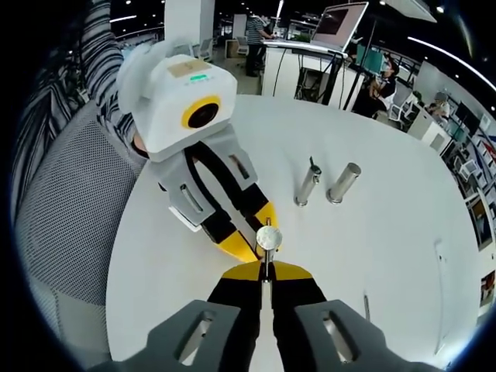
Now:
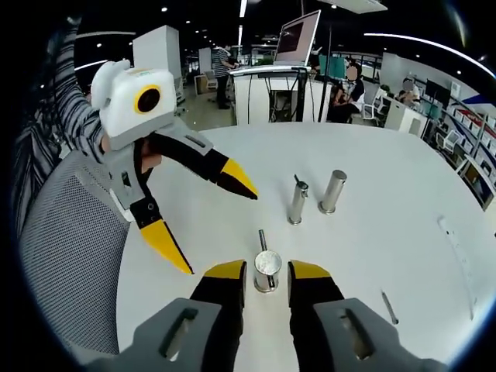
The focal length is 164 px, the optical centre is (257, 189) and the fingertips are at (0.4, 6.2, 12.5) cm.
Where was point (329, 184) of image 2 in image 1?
[342, 175]
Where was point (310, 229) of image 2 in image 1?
[313, 214]
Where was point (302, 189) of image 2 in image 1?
[315, 173]
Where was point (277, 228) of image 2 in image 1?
[283, 205]
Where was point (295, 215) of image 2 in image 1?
[302, 196]
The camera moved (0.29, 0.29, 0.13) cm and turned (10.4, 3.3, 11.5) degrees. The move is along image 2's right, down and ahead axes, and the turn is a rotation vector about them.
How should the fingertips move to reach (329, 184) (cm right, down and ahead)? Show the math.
Same point in image 1: (342, 175)
Lens distortion: small
With the camera's turn undone = (342, 175) rotated by (-10.4, -3.3, -11.5) degrees = (328, 189)
Shift in y = 189 − 184 = 5 px, too small to triangulate
Estimated depth ≈ 19.3 cm
Right of the camera ≈ 9.1 cm
Down from the camera ≈ -0.6 cm
Offset = (right, down, depth) − fingertips = (9.1, -0.6, 19.3) − (0.4, 6.2, 12.5) = (8.7, -6.8, 6.8) cm
Between the fingers? no
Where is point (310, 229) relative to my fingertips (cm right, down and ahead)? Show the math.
Same point in image 1: (313, 214)
Lens distortion: small
With the camera's turn undone = (313, 214) rotated by (-10.4, -3.3, -11.5) degrees = (312, 233)
Shift in y = 233 − 229 = 4 px, too small to triangulate
Estimated depth ≈ 20.0 cm
Right of the camera ≈ 6.8 cm
Down from the camera ≈ 5.2 cm
Offset = (right, down, depth) − fingertips = (6.8, 5.2, 20.0) − (0.4, 6.2, 12.5) = (6.4, -1.0, 7.5) cm
Between the fingers? no
